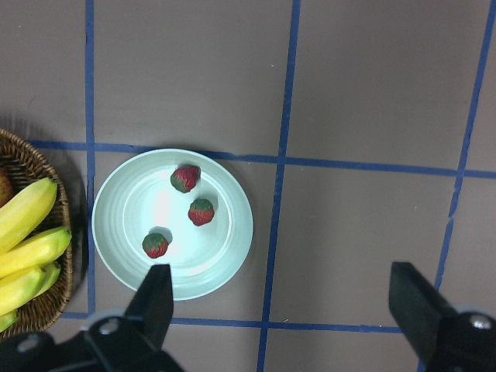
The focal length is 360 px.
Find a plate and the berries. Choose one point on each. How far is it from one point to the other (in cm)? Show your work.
Plate: at (124, 217), depth ≈ 46.1 cm
Berries: at (201, 211), depth ≈ 43.9 cm
Gap across the image ≈ 10.1 cm
Depth gap = 46.1 - 43.9 = 2.2 cm
Straight-line distance = sqrt(gap across the image^2 + depth gap^2) = sqrt(10.1^2 + 2.2^2) = 10.3 cm
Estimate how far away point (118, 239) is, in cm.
46.2
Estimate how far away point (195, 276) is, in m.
0.478
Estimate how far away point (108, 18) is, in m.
0.422
